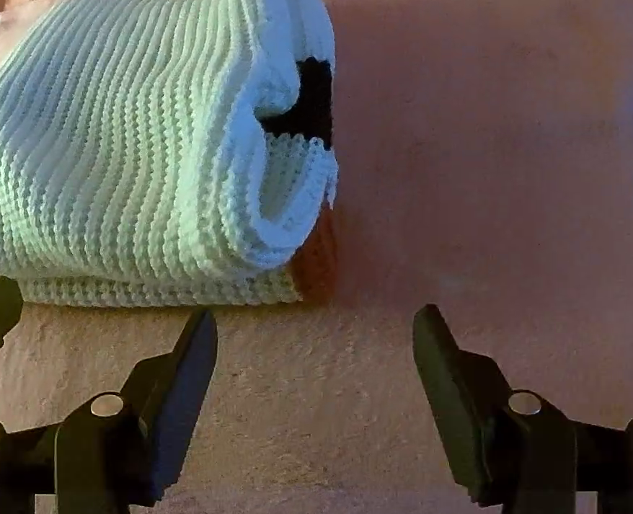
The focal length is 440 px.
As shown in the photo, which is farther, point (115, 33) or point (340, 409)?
point (115, 33)

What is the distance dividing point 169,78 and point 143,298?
0.101 metres

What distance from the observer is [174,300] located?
19.6 cm

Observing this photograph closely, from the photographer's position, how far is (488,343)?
0.604 feet

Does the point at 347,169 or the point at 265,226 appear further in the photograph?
the point at 347,169

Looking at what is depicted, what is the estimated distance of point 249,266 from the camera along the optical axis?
0.144m

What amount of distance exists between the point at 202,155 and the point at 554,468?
133 millimetres

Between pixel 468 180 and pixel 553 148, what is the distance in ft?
0.216

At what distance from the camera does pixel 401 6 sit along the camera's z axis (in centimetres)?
34.3

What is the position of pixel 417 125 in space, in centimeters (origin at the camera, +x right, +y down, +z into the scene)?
(6.2, -7.9, 25.9)

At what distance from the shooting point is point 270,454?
6.60 inches

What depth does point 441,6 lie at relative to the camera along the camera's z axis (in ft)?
1.113

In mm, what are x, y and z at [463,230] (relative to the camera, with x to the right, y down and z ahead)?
(74, -12, 216)

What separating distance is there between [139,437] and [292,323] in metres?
0.125

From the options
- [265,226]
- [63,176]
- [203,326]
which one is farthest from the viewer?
[63,176]

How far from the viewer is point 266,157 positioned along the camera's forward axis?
0.533 feet

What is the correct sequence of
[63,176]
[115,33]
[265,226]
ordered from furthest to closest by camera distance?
1. [115,33]
2. [63,176]
3. [265,226]

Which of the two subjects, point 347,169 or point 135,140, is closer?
point 135,140

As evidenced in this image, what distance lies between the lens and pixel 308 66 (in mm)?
187

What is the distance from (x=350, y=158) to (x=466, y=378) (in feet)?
0.592

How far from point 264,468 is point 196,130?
0.440 feet

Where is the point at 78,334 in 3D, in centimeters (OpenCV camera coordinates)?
(-11.9, 4.2, 20.2)

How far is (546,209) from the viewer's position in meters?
0.218
